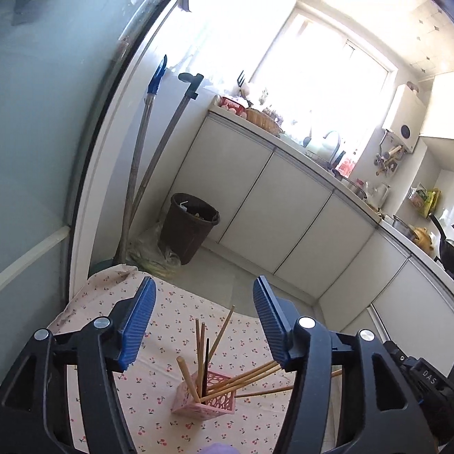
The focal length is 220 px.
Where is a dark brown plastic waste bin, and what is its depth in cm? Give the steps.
Position in the image: (187, 226)
Edge pixels: (167, 213), (203, 240)
Apparent size = √((203 - 167)² + (240 - 213)²) = 45 px
Real size ≈ 21.5 cm
Depth = focal length × real size / apparent size = 220 × 21.5 / 45 = 105.1 cm
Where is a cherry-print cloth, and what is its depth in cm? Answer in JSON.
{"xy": [148, 385], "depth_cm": 31.3}
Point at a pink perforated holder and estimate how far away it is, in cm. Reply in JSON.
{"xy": [183, 409], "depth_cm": 26.1}
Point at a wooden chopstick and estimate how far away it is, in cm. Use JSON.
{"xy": [181, 361], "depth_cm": 19.5}
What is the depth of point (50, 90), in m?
0.136
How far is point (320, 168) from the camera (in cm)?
99.2
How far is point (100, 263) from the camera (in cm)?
76.1
